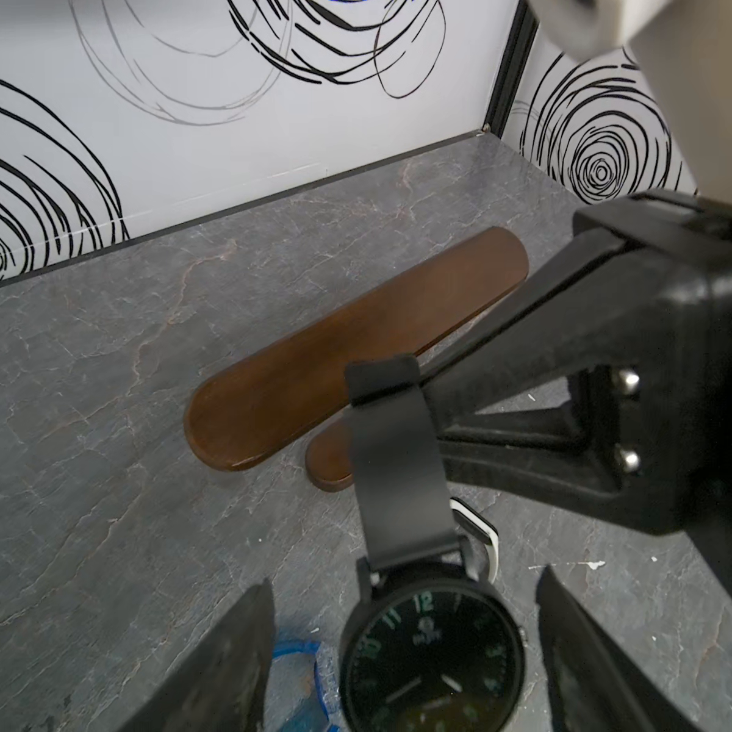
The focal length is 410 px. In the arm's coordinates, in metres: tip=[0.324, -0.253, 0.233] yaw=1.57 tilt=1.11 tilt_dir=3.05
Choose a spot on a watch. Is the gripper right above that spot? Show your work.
Watch: at (432, 648)
Spot straight below the gripper: (403, 601)
Offset right in the picture ≈ 0.004 m
Offset up in the picture ≈ -0.010 m
Picture right, in the arm's axes = (cos(yaw), sin(yaw)) = (cos(1.57), sin(1.57)) = (0.001, 1.000)
Picture up, in the arm's axes = (-sin(yaw), cos(yaw)) = (-1.000, 0.001)
Move = offset right × picture right + offset up × picture up = 0.004 × (0.001, 1.000) + (-0.010) × (-1.000, 0.001) = (0.010, 0.004) m
Goal = tip + move = (0.324, -0.253) + (0.010, 0.004) = (0.334, -0.249) m
Distance to move = √(0.010² + 0.004²) = 0.011 m
Lined up (within 0.02 m)? 0.011 < 0.02, so yes
